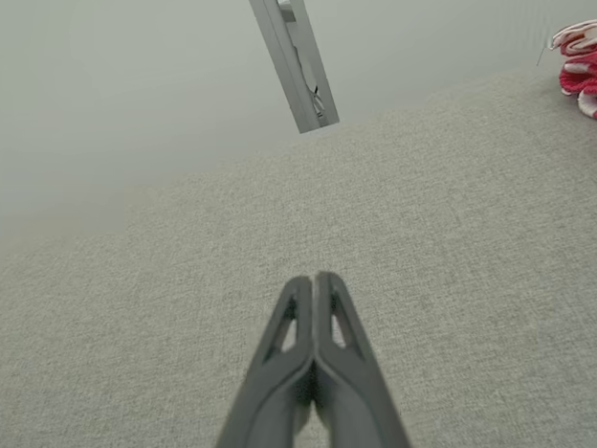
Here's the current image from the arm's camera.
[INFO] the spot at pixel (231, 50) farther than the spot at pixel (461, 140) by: 0.344 meters
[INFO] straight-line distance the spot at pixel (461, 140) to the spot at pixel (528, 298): 0.149 meters
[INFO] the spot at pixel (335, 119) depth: 0.721 meters
